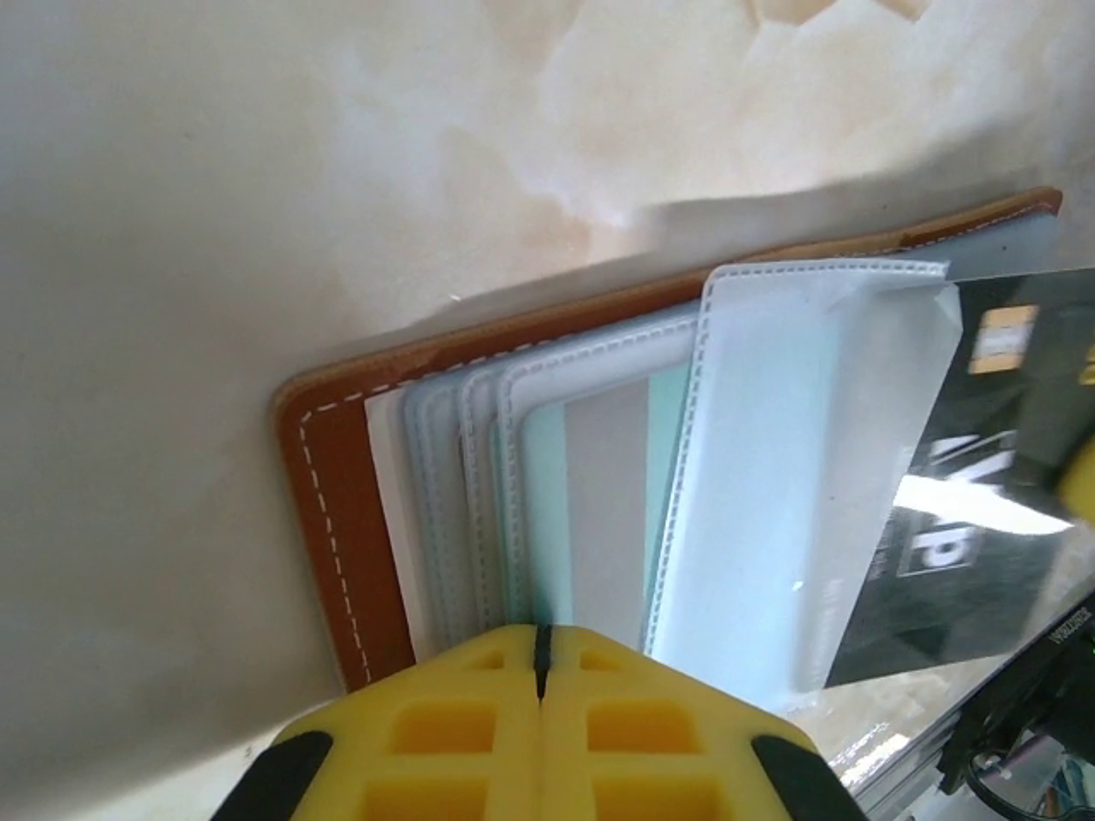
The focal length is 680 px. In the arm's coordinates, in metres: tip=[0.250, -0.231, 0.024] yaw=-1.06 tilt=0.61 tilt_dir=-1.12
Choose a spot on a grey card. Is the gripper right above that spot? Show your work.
Grey card: at (603, 496)
Where the gripper would land: (497, 611)
Error right in the picture ≈ 0.012 m
Error up in the picture ≈ 0.022 m
Picture right, in the arm's axes = (cos(yaw), sin(yaw)) = (cos(-1.06), sin(-1.06)) = (0.489, -0.872)
Picture up, in the arm's axes = (-sin(yaw), cos(yaw)) = (0.872, 0.489)
Move = error right · picture right + error up · picture up = 0.012 · (0.489, -0.872) + 0.022 · (0.872, 0.489) = (0.025, 0.000) m
Target = tip + move = (0.250, -0.231) + (0.025, 0.000) = (0.275, -0.231) m
Length of the move = √(0.025² + 0.000²) = 0.025 m
Lined up (within 0.02 m)? 0.025 ≥ 0.02, so no
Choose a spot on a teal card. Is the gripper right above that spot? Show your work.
Teal card: at (544, 513)
Where the gripper would land: (497, 611)
Error right in the picture ≈ 0.002 m
Error up in the picture ≈ 0.023 m
Picture right, in the arm's axes = (cos(yaw), sin(yaw)) = (cos(-1.06), sin(-1.06)) = (0.489, -0.872)
Picture up, in the arm's axes = (-sin(yaw), cos(yaw)) = (0.872, 0.489)
Move = error right · picture right + error up · picture up = 0.002 · (0.489, -0.872) + 0.023 · (0.872, 0.489) = (0.021, 0.010) m
Target = tip + move = (0.250, -0.231) + (0.021, 0.010) = (0.271, -0.221) m
Length of the move = √(0.021² + 0.010²) = 0.023 m
Lined up (within 0.02 m)? 0.023 ≥ 0.02, so no
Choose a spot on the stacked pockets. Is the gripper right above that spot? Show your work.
Stacked pockets: at (479, 496)
Where the gripper would land: (497, 611)
Error right in the picture ≈ -0.005 m
Error up in the picture ≈ 0.027 m
Picture right, in the arm's axes = (cos(yaw), sin(yaw)) = (cos(-1.06), sin(-1.06)) = (0.489, -0.872)
Picture up, in the arm's axes = (-sin(yaw), cos(yaw)) = (0.872, 0.489)
Move = error right · picture right + error up · picture up = -0.005 · (0.489, -0.872) + 0.027 · (0.872, 0.489) = (0.021, 0.018) m
Target = tip + move = (0.250, -0.231) + (0.021, 0.018) = (0.271, -0.213) m
Length of the move = √(0.021² + 0.018²) = 0.028 m
Lined up (within 0.02 m)? 0.028 ≥ 0.02, so no
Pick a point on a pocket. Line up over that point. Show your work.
Pocket: at (787, 478)
Where the gripper would land: (497, 611)
Error right in the picture ≈ 0.046 m
Error up in the picture ≈ 0.015 m
Picture right, in the arm's axes = (cos(yaw), sin(yaw)) = (cos(-1.06), sin(-1.06)) = (0.489, -0.872)
Picture up, in the arm's axes = (-sin(yaw), cos(yaw)) = (0.872, 0.489)
Move = error right · picture right + error up · picture up = 0.046 · (0.489, -0.872) + 0.015 · (0.872, 0.489) = (0.036, -0.033) m
Target = tip + move = (0.250, -0.231) + (0.036, -0.033) = (0.286, -0.264) m
Length of the move = √(0.036² + (-0.033)²) = 0.049 m
Already lined up (within 0.02 m)? 0.049 ≥ 0.02, so no
